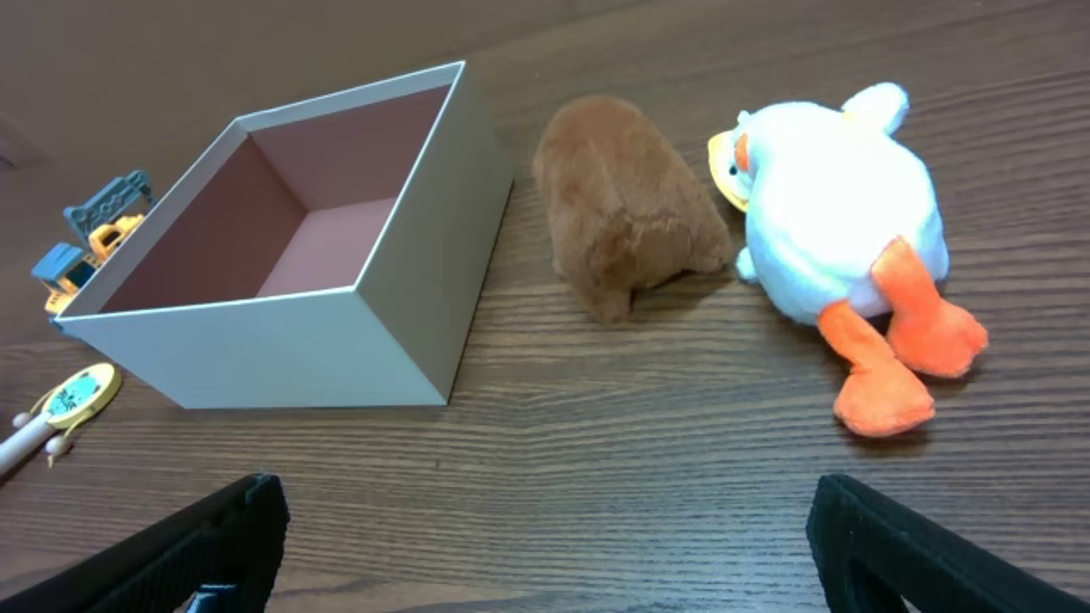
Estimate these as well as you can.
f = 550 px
(1) Tell me how long the brown plush is, end to end. In cm, please. Use a full sentence.
Solution: At full length, the brown plush measures close to 10.0 cm.
(2) Hey, how wide's the brown plush in cm? Tell me briefly.
Solution: The brown plush measures 7.1 cm across.
(3) In terms of distance to the camera, which is greater: the duck or the brown plush? Use a full sentence.
Solution: Depth comparison of the duck and the brown plush: the farther is the brown plush.
